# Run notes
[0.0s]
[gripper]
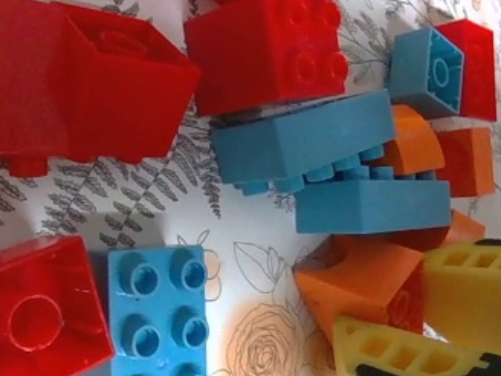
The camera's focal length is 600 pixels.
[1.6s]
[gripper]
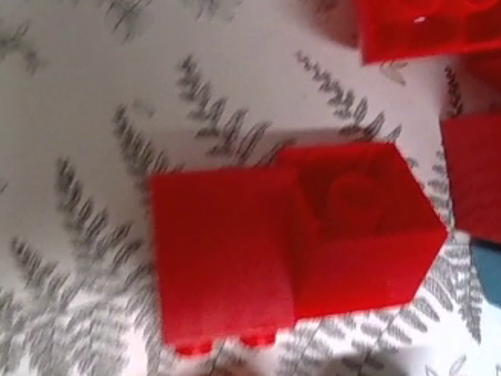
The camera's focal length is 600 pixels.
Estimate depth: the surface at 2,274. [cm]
The depth of the surface at 2,274 is 13.5 centimetres.

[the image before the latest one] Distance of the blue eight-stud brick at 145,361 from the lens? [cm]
The range from the camera to the blue eight-stud brick at 145,361 is 15.8 centimetres.

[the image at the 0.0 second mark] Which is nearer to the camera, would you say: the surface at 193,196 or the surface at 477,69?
Between the surface at 193,196 and the surface at 477,69, the one more in the foreground is the surface at 193,196.

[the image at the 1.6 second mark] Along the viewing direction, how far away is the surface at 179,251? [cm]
From the lens, the surface at 179,251 is about 13.0 centimetres away.

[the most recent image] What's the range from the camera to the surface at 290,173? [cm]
The surface at 290,173 appears at a camera distance of 13.7 centimetres.

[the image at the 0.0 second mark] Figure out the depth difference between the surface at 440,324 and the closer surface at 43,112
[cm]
Behind the surface at 43,112, at a greater camera distance, sits the surface at 440,324, by 9.1 centimetres.

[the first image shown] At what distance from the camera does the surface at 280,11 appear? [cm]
Along the camera's viewing axis, the surface at 280,11 is 17.1 centimetres out.

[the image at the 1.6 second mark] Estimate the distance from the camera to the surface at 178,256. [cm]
The estimated depth of the surface at 178,256 from the camera is 13.0 centimetres.

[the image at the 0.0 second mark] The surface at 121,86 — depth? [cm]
The camera is separated from the surface at 121,86 by 14.9 centimetres.

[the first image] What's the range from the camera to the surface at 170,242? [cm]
Seen from the camera, the surface at 170,242 lies at a depth of 18.8 centimetres.

